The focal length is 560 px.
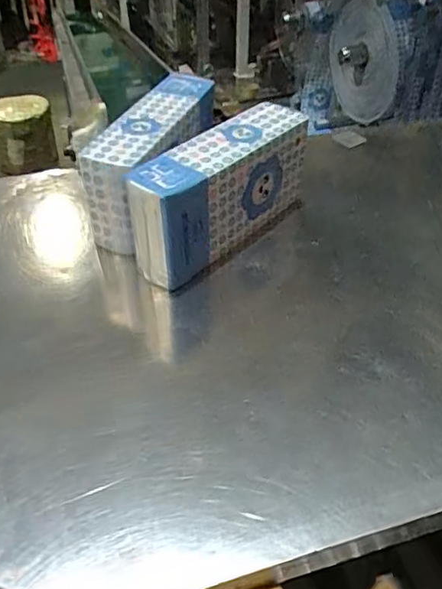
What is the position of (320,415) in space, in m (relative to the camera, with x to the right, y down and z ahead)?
(0.114, 0.139, 0.647)

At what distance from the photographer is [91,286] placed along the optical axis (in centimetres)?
93.5

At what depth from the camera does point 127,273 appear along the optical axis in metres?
0.892

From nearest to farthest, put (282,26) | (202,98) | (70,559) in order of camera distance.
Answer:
(70,559), (202,98), (282,26)

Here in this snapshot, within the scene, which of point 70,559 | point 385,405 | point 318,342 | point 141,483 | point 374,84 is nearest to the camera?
point 70,559

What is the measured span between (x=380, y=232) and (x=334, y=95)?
167.7 centimetres

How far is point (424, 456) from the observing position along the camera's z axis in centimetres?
60.2

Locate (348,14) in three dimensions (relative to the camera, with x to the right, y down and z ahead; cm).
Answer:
(47.9, -105.2, 204.1)

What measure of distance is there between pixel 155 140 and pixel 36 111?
1838 mm

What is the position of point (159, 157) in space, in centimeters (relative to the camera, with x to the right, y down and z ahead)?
(-8.6, -19.1, 76.9)

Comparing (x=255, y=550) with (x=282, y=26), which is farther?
(x=282, y=26)

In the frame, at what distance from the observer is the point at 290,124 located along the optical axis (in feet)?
2.826

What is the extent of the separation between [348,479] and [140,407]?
0.809 feet

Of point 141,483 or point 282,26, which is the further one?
point 282,26

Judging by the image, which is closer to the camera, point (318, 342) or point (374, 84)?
point (318, 342)

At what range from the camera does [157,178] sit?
74.1 centimetres

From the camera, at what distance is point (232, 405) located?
65.9 centimetres

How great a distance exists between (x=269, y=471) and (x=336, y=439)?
0.086 meters

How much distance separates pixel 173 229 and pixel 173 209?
0.029 meters

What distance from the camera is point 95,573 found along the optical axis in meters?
0.515

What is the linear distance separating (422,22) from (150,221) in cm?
144.5

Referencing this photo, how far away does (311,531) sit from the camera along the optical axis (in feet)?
1.789

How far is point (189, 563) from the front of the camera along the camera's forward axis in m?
0.521
